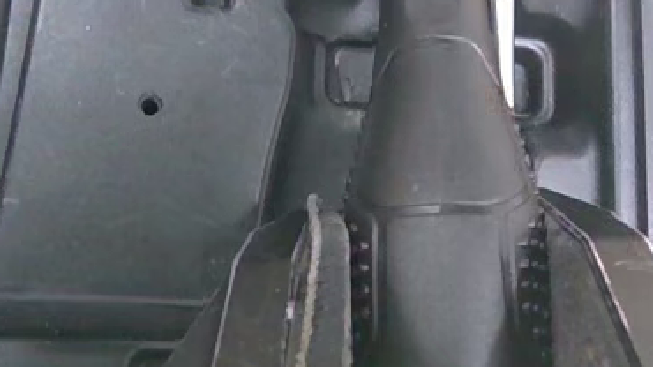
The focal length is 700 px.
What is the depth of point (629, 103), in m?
0.123
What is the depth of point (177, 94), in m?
0.113
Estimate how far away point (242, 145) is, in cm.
11.4
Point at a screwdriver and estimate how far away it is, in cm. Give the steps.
Position in the image: (440, 205)
Edge pixels: (361, 140), (518, 131)
Size in pixels = √((518 − 361)² + (140 − 131)²) = 157 px
Physical size ≈ 1.9 cm
Depth = focal length × physical size ÷ size in pixels = 700 × 1.9 ÷ 157 = 8.5 cm
